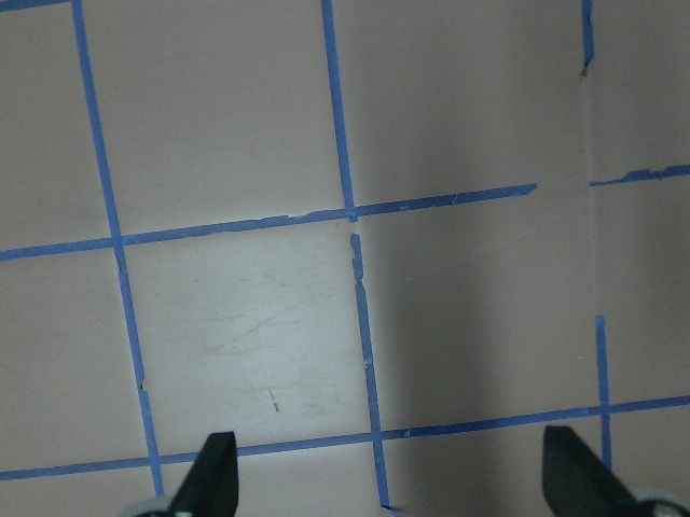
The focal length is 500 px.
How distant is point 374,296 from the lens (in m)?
0.514

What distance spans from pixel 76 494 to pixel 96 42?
47.7 cm

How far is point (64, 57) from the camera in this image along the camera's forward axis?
1.597 feet

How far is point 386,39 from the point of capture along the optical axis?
1.573 feet

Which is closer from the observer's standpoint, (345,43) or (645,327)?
(345,43)

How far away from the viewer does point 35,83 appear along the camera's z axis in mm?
490

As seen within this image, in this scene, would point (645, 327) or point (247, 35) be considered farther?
point (645, 327)

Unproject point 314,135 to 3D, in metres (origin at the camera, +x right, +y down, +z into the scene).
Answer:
(-0.033, -0.124, 0.493)

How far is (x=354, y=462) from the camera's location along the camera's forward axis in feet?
1.764

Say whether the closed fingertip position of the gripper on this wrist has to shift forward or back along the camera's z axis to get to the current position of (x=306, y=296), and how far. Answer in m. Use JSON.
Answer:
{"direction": "forward", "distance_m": 0.355}

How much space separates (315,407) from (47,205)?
1.129 ft

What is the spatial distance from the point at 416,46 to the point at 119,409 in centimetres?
48.2

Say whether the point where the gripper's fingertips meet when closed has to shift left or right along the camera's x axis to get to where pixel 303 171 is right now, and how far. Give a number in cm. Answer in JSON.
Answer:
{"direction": "left", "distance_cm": 5.7}

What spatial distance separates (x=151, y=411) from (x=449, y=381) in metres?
0.318

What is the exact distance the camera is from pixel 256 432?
0.535 m

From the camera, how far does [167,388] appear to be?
530 millimetres

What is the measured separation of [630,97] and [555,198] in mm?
118

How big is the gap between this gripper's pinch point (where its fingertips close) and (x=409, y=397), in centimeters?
38.1

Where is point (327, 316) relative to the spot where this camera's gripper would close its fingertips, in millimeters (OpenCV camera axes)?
(-34, 0, 357)

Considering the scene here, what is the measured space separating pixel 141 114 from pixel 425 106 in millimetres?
279

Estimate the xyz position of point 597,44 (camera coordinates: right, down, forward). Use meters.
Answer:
(0.239, -0.207, 0.477)

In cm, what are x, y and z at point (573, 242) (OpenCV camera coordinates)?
(22.6, -1.8, 50.3)

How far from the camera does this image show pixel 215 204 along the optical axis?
503 millimetres

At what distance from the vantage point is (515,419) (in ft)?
1.732
